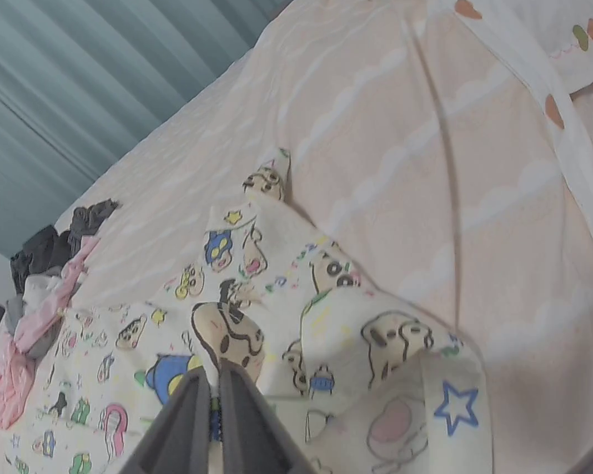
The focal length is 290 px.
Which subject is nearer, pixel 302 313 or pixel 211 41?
pixel 302 313

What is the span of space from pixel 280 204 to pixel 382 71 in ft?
0.463

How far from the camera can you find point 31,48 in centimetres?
86.0

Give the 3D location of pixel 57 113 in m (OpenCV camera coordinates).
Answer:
(-1.299, -0.705, 1.143)

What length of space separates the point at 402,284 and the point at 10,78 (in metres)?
1.955

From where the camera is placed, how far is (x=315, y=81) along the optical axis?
27.4 cm

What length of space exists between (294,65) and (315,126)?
0.122 meters

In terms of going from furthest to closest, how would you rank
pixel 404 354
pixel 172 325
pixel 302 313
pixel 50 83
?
pixel 50 83, pixel 172 325, pixel 302 313, pixel 404 354

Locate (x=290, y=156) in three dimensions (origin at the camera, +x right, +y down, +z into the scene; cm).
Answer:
(-0.4, -8.2, 29.3)

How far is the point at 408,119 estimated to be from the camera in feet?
0.665

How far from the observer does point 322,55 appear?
27.8 centimetres

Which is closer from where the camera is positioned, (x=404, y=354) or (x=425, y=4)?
(x=404, y=354)

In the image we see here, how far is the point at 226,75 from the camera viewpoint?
944 mm

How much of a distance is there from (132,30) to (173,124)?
0.621 m

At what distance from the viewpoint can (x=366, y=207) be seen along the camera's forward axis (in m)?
0.217

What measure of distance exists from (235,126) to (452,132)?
39.7cm

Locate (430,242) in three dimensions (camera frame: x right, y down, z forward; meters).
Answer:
(0.084, 0.004, 0.181)

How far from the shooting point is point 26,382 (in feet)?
1.194

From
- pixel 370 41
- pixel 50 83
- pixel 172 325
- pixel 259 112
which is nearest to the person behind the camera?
pixel 370 41

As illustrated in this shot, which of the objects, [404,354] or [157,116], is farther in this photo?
[157,116]

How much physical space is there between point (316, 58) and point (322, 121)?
0.091 meters

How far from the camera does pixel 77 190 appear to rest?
149.8 centimetres

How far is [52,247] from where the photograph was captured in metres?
0.606
